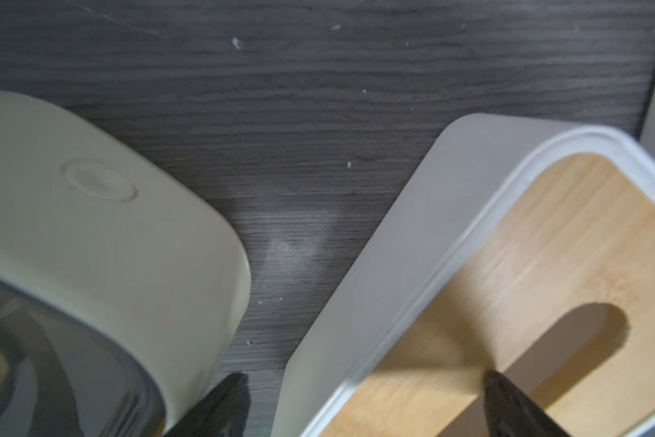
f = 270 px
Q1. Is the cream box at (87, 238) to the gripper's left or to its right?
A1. left

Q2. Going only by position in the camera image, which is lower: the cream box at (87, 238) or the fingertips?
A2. the fingertips

